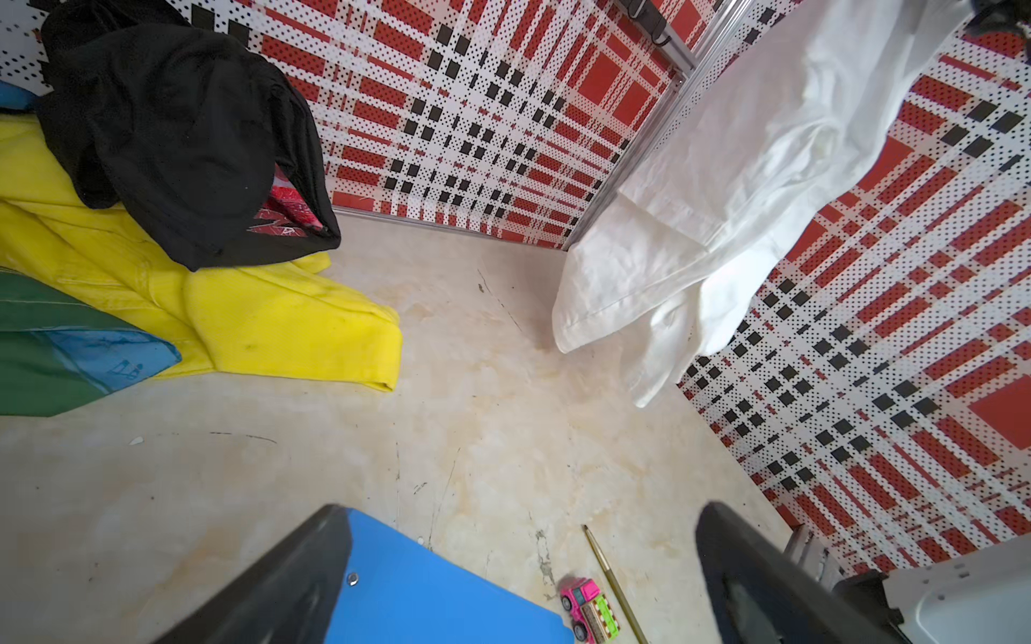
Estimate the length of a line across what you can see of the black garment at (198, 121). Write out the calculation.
True span: about 16.3 cm
Opposite edges: (137, 220), (244, 48)
Span in the image = sqrt((244 - 137)^2 + (220 - 48)^2) = 203 px
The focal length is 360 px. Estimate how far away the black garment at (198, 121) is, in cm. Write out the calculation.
Distance from the camera = focal length * true span / span in the image = 360 * 16.3 / 203 = 28.9 cm
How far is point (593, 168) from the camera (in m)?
0.847
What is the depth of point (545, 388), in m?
0.537
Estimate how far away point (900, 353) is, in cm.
56.9
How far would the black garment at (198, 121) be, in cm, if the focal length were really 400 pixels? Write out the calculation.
Distance from the camera = focal length * true span / span in the image = 400 * 16.3 / 203 = 32.1 cm
